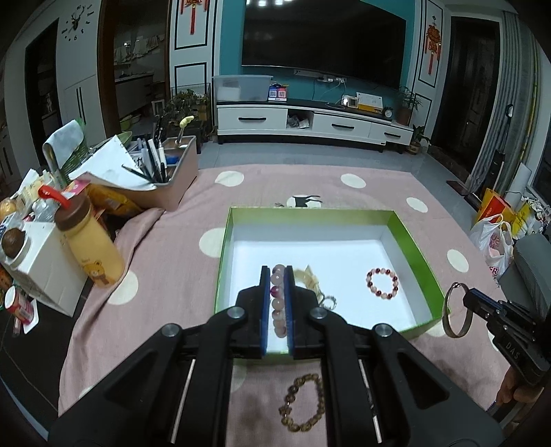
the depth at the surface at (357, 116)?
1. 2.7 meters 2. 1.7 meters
2.
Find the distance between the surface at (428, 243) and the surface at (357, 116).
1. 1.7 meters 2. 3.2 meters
1.
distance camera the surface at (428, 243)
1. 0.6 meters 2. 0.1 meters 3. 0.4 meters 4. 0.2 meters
3.
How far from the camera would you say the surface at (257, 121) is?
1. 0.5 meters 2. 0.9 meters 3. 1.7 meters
3.
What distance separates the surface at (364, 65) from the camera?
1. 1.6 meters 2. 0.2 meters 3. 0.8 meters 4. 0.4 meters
1.
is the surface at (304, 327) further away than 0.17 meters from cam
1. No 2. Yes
1.
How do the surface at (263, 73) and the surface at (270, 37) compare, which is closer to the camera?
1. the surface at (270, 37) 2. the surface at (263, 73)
1.
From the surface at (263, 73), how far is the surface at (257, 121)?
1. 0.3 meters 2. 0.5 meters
2.
